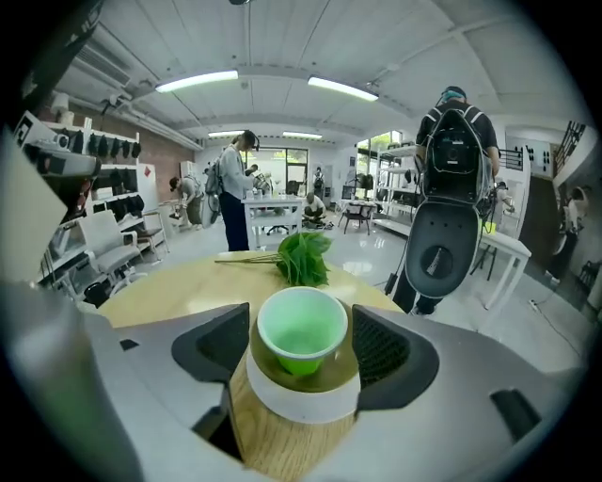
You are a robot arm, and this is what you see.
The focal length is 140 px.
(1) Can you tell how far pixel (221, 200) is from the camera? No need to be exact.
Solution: Estimated at 1.4 meters.
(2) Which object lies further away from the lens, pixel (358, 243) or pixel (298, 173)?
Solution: Pixel (298, 173), it's more distant.
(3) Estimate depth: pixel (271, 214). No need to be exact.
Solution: Looks like 1.6 meters.
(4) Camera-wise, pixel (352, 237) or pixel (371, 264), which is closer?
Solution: Pixel (371, 264).
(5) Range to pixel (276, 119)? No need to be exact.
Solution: Estimated at 3.1 meters.
